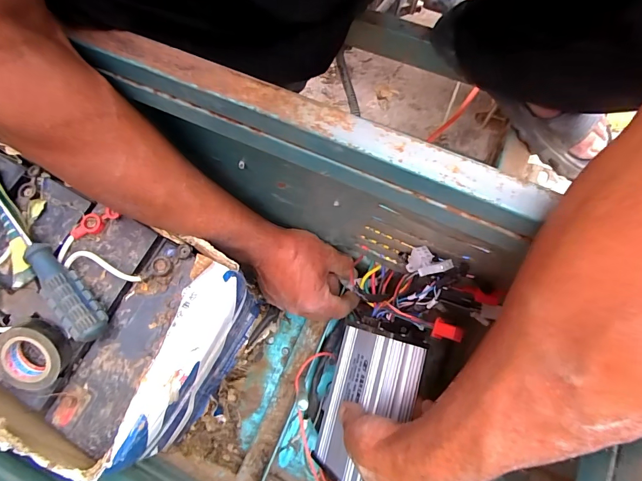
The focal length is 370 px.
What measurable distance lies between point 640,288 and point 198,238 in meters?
0.271

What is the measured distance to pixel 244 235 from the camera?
321mm

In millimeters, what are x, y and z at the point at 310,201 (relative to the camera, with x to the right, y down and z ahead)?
(-11, -35, 334)

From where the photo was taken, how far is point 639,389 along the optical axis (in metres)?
0.139

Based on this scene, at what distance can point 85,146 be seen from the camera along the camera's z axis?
0.667 feet

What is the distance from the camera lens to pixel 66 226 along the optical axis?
31.9 centimetres

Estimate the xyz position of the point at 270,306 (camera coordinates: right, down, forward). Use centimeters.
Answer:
(-6.6, 8.4, 46.2)

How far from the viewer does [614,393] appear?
0.144m

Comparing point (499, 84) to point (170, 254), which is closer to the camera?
point (170, 254)

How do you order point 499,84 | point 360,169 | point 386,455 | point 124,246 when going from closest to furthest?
point 360,169 → point 386,455 → point 124,246 → point 499,84

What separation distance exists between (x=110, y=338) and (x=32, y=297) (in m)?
0.072

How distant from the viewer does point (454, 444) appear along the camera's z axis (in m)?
0.198

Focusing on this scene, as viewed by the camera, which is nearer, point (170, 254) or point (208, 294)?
point (208, 294)

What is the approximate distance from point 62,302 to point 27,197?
124mm

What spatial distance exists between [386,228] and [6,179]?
1.174 ft

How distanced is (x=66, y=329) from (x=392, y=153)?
0.900ft

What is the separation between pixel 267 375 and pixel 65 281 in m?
0.269

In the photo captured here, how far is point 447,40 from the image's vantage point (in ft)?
1.653

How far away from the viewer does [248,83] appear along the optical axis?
20.1cm

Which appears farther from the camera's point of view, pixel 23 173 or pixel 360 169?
pixel 23 173

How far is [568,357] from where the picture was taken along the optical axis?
0.152m

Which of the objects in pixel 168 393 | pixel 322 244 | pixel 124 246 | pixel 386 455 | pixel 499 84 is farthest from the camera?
pixel 499 84

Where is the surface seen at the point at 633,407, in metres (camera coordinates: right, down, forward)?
(0.110, 0.060, 0.144)
